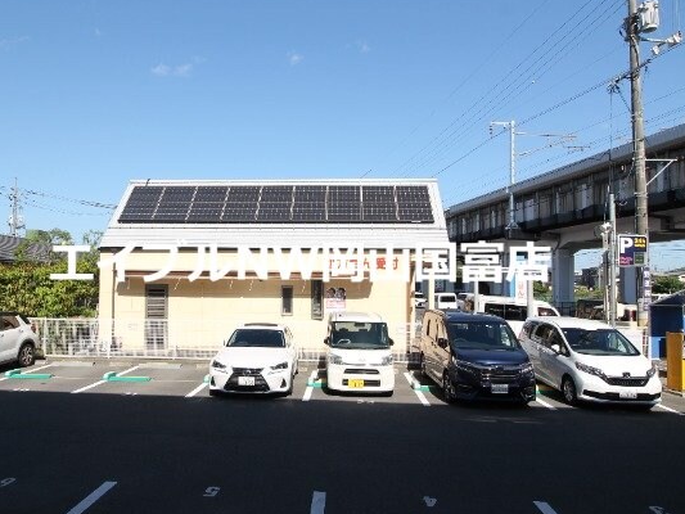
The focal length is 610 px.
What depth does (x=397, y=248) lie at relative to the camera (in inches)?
747

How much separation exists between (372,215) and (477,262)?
679 centimetres

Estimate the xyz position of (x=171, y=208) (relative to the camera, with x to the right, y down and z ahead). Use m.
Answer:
(-5.89, -1.65, 20.84)

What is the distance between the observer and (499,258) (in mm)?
26289

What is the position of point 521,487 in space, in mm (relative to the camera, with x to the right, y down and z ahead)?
(1989, 2584, 6984)

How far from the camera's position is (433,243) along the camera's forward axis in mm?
19225

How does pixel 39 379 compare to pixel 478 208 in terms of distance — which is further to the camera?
pixel 478 208

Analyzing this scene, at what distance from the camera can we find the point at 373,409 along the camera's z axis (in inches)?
460

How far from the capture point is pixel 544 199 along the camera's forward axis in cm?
4714

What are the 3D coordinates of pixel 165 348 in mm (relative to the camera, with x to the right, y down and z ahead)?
(-5237, 2712, 17800)

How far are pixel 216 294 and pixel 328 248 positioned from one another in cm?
377

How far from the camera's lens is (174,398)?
1222cm

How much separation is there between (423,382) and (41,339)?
11.2m

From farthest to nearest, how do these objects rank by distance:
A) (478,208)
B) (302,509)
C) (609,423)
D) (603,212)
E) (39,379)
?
1. (478,208)
2. (603,212)
3. (39,379)
4. (609,423)
5. (302,509)

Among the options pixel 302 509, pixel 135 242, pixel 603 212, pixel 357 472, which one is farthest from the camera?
pixel 603 212

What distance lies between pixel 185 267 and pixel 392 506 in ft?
44.4

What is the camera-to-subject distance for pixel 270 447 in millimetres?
8430

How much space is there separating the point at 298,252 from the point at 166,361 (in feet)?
16.4

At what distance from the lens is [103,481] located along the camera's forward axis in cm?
666

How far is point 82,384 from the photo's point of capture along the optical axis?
1384 centimetres

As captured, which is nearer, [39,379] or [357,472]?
[357,472]

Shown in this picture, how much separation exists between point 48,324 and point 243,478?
1316 cm

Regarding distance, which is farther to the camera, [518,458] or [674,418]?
[674,418]
